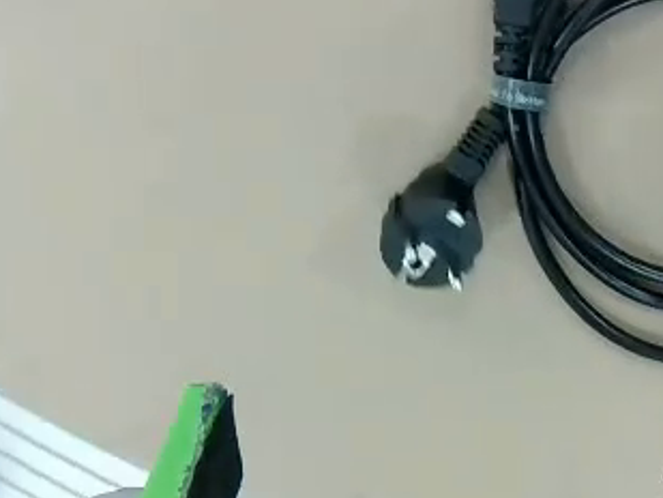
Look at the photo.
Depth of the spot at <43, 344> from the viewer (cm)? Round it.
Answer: about 37 cm
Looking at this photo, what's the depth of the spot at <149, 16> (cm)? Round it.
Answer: about 31 cm
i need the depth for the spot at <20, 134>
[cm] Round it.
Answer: about 34 cm
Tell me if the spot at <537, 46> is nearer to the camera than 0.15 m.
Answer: no
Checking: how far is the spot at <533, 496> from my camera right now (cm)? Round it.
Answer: about 33 cm
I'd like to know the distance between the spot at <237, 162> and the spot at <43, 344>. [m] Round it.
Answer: about 0.15 m
